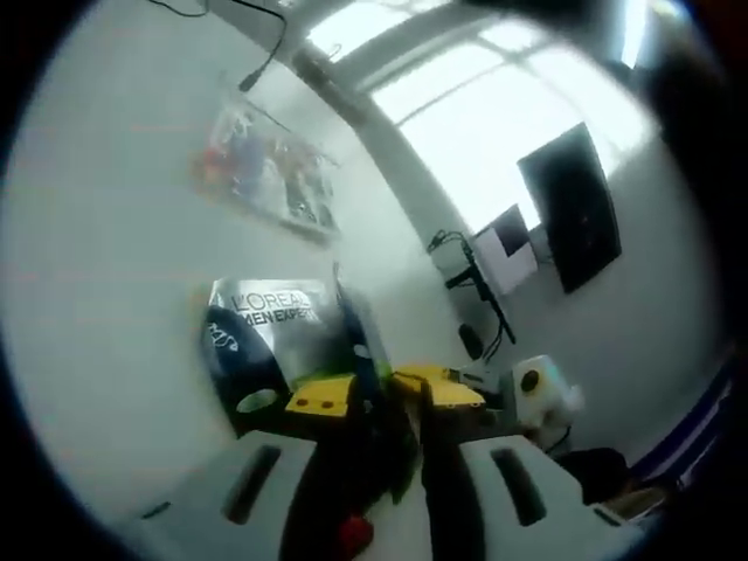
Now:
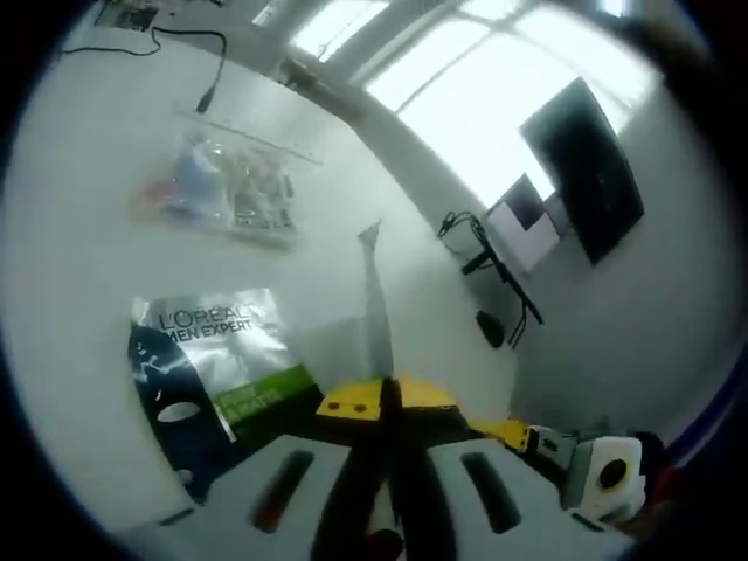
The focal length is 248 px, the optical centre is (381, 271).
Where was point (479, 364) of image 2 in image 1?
hidden
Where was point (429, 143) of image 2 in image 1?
[425, 159]
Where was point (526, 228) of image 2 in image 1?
[509, 254]
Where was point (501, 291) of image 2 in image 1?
[480, 309]
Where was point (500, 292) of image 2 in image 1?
[479, 310]
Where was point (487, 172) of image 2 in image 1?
[480, 196]
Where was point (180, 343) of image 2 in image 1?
[256, 325]
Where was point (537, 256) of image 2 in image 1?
[515, 280]
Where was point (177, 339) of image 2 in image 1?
[252, 322]
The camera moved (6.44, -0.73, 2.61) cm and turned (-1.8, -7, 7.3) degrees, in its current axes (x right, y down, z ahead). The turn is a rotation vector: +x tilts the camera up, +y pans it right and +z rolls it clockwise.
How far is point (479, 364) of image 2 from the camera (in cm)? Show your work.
Match in image 1: hidden, so can't triangulate
Depth by eye: about 40.1 cm
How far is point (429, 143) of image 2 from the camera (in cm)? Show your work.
Match in image 1: (425, 159)
Lens distortion: too large to triangulate
Depth by eye: about 138.0 cm
